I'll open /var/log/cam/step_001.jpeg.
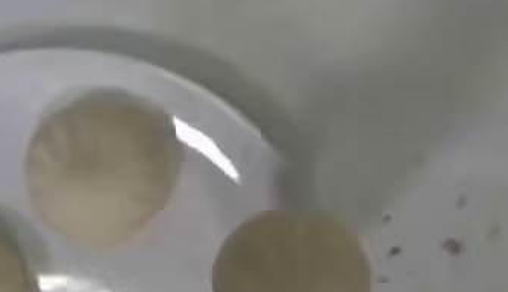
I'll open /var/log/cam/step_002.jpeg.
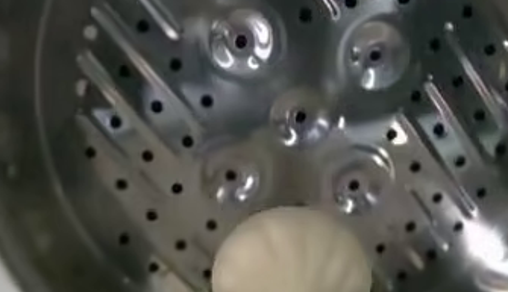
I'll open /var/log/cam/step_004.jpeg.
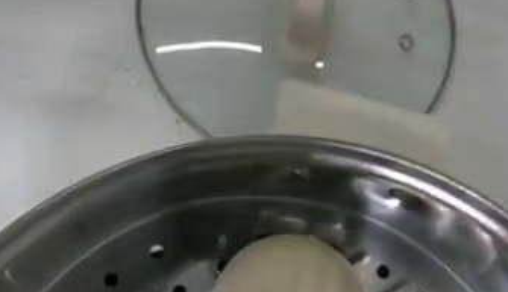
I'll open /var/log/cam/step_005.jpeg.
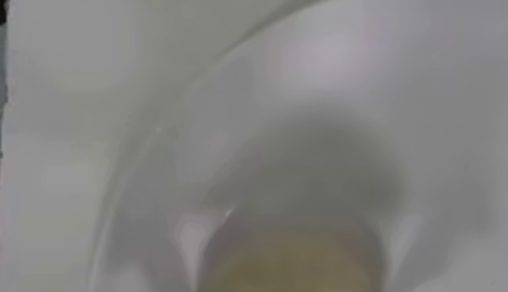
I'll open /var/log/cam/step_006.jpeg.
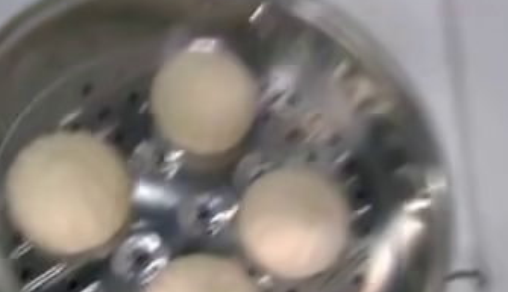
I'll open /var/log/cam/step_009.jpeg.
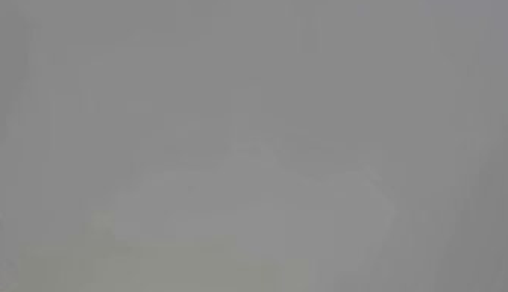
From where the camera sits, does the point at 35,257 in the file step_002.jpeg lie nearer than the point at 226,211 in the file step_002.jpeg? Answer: yes
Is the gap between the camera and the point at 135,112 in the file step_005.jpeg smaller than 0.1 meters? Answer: no
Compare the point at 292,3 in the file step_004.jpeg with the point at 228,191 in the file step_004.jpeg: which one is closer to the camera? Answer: the point at 228,191 in the file step_004.jpeg
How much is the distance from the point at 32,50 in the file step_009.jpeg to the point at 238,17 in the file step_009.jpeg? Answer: approx. 0.276 meters
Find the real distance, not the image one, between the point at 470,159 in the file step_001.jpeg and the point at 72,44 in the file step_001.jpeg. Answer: approx. 0.296 meters
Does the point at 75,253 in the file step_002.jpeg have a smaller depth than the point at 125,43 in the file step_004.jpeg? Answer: yes
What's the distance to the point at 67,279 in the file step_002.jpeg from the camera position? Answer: approx. 0.232 meters
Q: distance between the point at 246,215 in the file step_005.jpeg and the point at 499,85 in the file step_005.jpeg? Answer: approx. 0.134 meters
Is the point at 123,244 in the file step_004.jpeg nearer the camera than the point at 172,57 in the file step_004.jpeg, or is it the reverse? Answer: the point at 123,244 in the file step_004.jpeg
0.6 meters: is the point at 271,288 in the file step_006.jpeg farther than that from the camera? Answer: no
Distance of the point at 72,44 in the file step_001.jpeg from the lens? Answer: approx. 0.343 meters
